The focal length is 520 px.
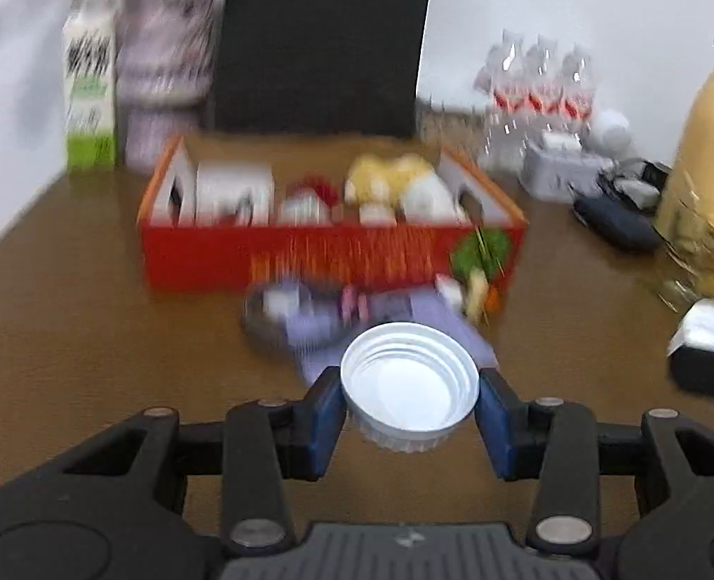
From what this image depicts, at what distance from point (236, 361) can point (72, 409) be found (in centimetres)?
12.0

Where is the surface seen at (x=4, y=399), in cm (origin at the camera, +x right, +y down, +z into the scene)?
(-23.9, 7.7, 29.0)

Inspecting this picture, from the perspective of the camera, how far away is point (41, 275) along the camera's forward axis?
1.367ft

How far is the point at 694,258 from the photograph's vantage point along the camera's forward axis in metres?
0.460

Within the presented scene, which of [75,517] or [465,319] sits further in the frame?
[465,319]

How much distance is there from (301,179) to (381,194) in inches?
3.96

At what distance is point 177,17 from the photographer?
54.2 centimetres

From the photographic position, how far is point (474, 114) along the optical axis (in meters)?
0.658

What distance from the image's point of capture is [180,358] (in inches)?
13.87

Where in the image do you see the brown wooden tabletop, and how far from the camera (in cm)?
(31, 343), 34.0 cm

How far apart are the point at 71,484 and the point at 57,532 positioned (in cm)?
1.2

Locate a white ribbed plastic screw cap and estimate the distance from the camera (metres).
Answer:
(409, 390), 0.143 metres

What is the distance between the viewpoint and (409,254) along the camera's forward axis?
430mm

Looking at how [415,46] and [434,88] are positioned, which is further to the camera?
[434,88]

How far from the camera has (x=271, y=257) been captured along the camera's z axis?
408 millimetres

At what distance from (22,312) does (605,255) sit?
599 millimetres

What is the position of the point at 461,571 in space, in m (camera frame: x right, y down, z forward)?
(0.011, 0.033, 0.054)

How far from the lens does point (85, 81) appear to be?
58.4 centimetres

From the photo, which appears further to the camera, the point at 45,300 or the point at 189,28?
the point at 189,28
